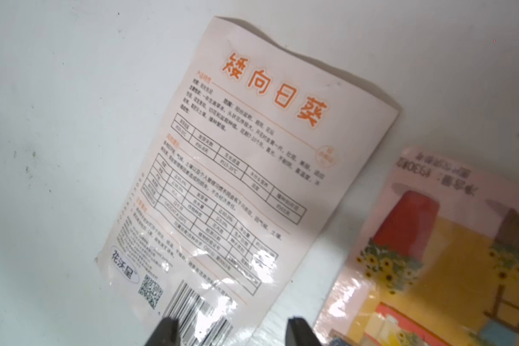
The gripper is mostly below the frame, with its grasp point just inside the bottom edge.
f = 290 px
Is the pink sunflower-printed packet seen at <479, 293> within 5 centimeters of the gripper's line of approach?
No

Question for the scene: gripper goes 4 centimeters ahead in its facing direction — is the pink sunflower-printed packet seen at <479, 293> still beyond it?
No

